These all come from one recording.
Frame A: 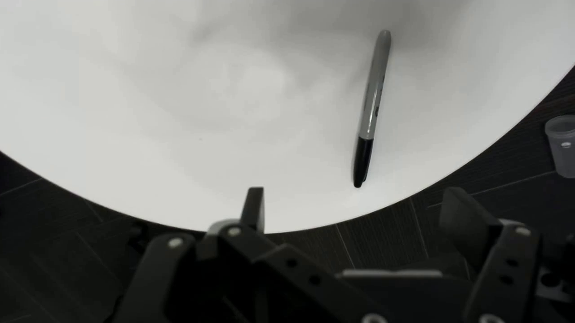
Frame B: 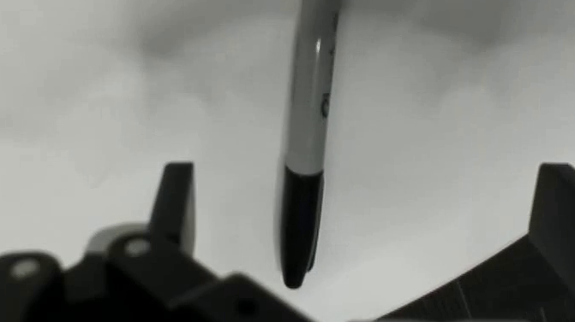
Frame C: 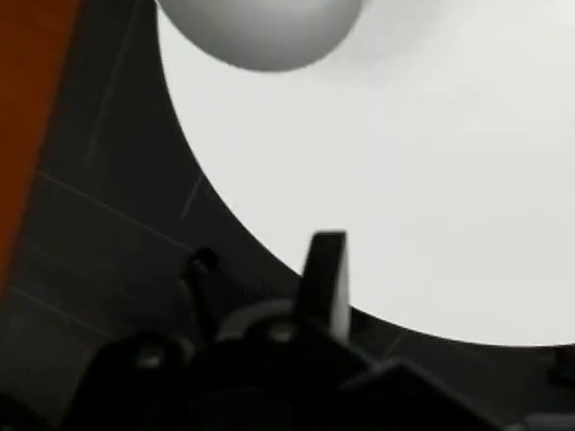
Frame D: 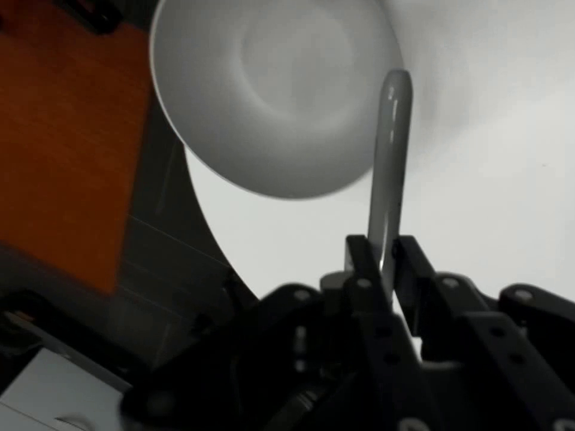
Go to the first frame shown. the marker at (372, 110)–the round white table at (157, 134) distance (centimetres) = 19.0
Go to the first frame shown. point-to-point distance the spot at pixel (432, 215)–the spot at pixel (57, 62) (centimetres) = 118.3
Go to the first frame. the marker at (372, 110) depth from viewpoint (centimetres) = 27.5
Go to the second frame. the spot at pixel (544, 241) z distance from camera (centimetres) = 15.9
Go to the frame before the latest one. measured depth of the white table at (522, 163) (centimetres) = 63.9
